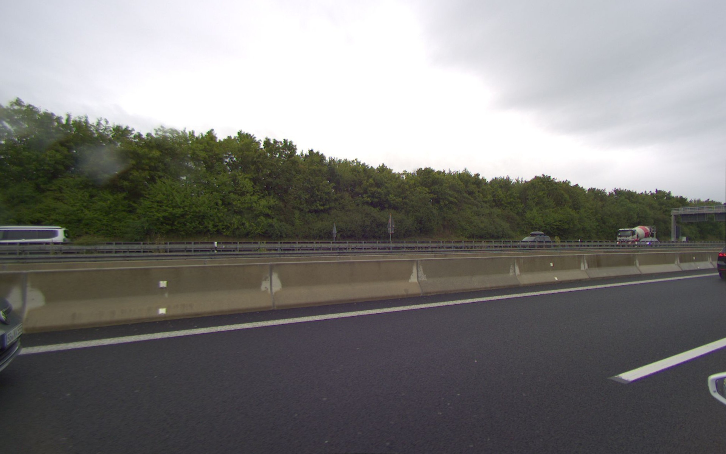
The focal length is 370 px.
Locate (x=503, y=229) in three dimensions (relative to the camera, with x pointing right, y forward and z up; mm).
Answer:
(23758, 64386, 0)

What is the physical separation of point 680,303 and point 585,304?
2228mm

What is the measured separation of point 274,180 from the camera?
154 ft

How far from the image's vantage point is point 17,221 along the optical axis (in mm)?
33808

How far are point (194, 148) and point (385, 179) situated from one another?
87.0 feet

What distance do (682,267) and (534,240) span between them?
2043cm

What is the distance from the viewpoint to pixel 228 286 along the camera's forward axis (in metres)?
6.66

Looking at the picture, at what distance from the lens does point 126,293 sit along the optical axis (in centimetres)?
584

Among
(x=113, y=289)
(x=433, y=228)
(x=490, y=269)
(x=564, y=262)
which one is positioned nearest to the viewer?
(x=113, y=289)

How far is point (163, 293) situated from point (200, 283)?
0.57m

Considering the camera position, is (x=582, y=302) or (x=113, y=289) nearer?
(x=113, y=289)

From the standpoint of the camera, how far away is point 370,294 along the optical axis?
7940mm

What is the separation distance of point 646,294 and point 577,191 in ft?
261

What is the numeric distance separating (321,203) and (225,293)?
43.5 meters

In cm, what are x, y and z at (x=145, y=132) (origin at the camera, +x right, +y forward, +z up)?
(-2396, 4037, 1007)

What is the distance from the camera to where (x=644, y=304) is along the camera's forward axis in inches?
298

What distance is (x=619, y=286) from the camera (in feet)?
33.9

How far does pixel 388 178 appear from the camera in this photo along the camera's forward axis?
61762mm

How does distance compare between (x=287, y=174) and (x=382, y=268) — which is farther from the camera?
(x=287, y=174)

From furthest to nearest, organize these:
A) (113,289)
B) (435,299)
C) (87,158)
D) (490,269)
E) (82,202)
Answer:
(87,158)
(82,202)
(490,269)
(435,299)
(113,289)

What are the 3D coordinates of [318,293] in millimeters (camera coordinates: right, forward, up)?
(-950, 7419, -1212)

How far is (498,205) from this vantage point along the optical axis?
6872 centimetres

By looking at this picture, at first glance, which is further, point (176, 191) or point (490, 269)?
point (176, 191)
